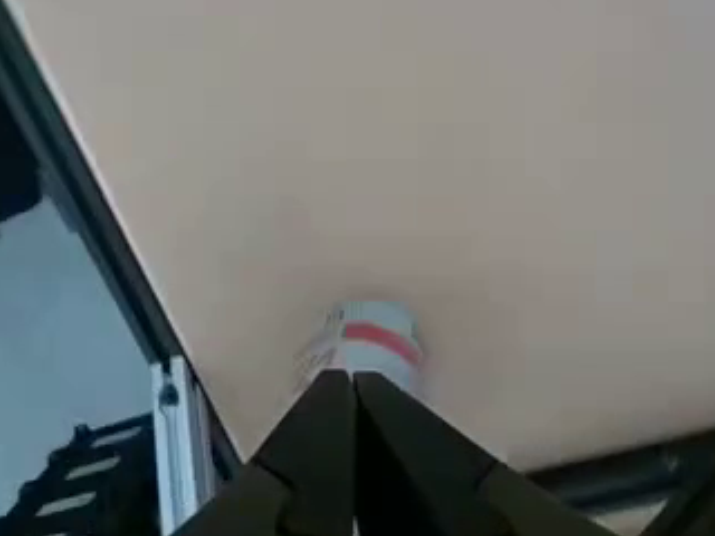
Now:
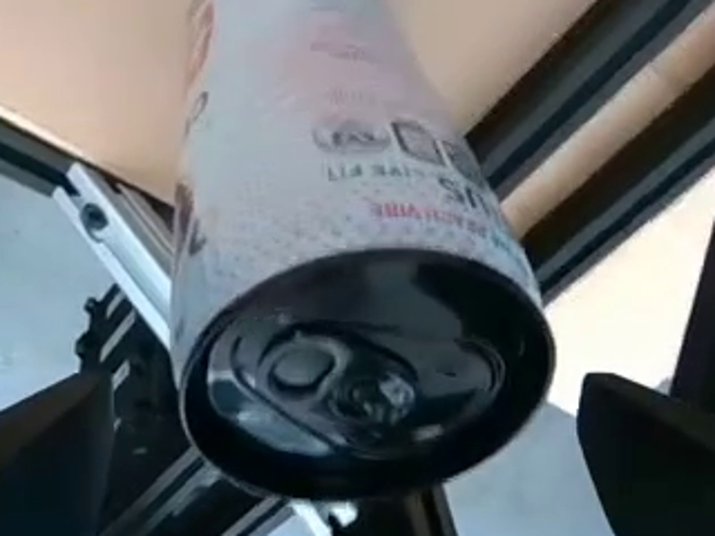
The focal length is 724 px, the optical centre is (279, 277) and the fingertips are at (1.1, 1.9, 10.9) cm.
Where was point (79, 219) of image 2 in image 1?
[158, 390]
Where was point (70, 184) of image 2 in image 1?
[168, 365]
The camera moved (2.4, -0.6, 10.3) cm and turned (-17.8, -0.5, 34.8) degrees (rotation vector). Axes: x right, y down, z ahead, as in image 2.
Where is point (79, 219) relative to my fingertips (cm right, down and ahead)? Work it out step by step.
In image 1: (158, 390)
Lens distortion: small
Corrected for the turn = (158, 390) rotated by (17.8, 0.5, -34.8) degrees = (185, 224)
Parallax in x = 185 − 79 = 106 px
Pixels from centre = 185 − 279 = -94 px
Depth = (focal length × move right − pixels from centre × move ahead) ÷ parallax = (724 × 2.4 − (-94) × 10.3) ÷ 106 = (1737.6 − (-968.2)) ÷ 106 = 2705.8 ÷ 106 = 25.5 cm
Right of the camera = (x − centre x) × depth ÷ focal length = (79 − 279) × 25.5 ÷ 724 = -7.0 cm
Down from the camera = (y − centre y) × depth ÷ focal length = (219 − 277) × 25.5 ÷ 724 = -2.0 cm
From the fingertips = (right, down, depth) − fingertips = (-7.0, -2.0, 25.5) − (1.1, 1.9, 10.9) = (-8.1, -3.9, 14.6) cm
Would the fingertips close on that exact spot? no
